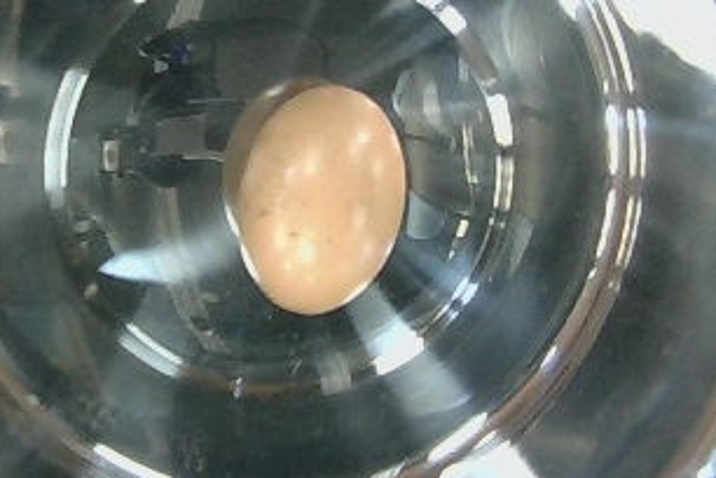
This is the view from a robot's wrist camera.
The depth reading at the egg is 28.3 cm.
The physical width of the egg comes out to 4.8 cm.
